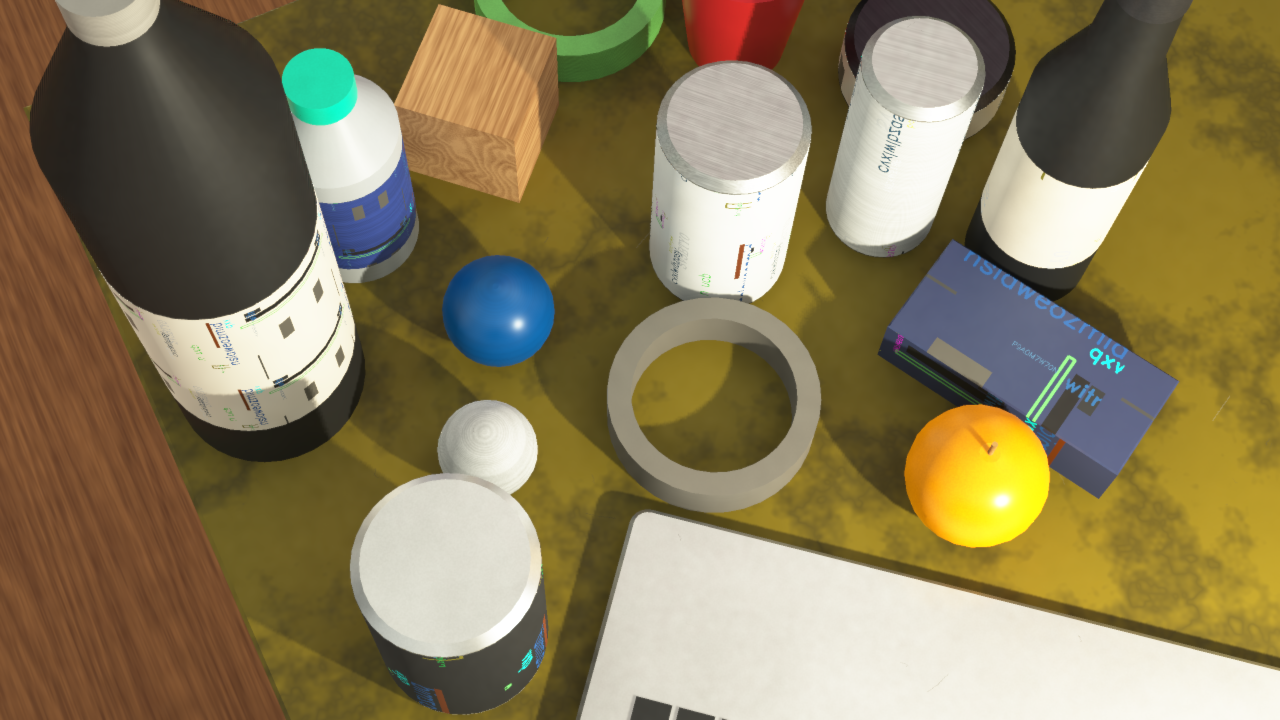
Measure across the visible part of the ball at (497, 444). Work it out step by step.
Actual size ≈ 4.3 cm
Opposite edges: (443, 427), (536, 457)
Apparent size = √((536 − 443)² + (457 − 427)²) = 98 px
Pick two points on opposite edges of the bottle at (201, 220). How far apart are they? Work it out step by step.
Actual size ≈ 8.4 cm
Opposite edges: (90, 254), (313, 186)
Apparent size = √((313 − 90)² + (254 − 186)²) = 233 px
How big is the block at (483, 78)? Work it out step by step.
Actual size ≈ 8.2 cm
Opposite edges: (453, 182), (501, 22)
Apparent size = √((501 − 453)² + (182 − 22)²) = 167 px
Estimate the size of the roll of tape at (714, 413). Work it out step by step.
Actual size ≈ 10.1 cm
Opposite edges: (714, 298), (714, 512)
Apparent size = 512 − 298 = 214 px
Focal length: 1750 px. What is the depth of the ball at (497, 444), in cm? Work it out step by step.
Depth = focal length × actual size / apparent size = 1750 × 4.3 / 98 = 76.8 cm
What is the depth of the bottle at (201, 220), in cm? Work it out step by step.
Depth = focal length × actual size / apparent size = 1750 × 8.4 / 233 = 63.1 cm
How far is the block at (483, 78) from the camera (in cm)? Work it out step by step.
Depth = focal length × actual size / apparent size = 1750 × 8.2 / 167 = 85.9 cm
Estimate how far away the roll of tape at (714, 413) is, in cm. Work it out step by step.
Depth = focal length × actual size / apparent size = 1750 × 10.1 / 214 = 82.6 cm
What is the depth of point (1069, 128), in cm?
71.3
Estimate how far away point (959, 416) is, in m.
0.766
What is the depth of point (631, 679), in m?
0.755
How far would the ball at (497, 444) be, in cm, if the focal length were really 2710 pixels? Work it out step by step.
Depth = focal length × actual size / apparent size = 2710 × 4.3 / 98 = 118.9 cm
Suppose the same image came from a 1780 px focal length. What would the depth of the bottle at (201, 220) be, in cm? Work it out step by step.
Depth = focal length × actual size / apparent size = 1780 × 8.4 / 233 = 64.2 cm
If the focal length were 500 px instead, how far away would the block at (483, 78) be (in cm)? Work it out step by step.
Depth = focal length × actual size / apparent size = 500 × 8.2 / 167 = 24.6 cm
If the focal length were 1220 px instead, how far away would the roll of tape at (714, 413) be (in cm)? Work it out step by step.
Depth = focal length × actual size / apparent size = 1220 × 10.1 / 214 = 57.6 cm
